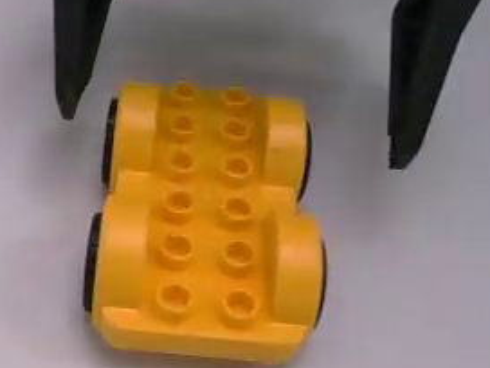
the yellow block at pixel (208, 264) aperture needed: 5.5 cm
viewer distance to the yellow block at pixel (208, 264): 18.3 cm
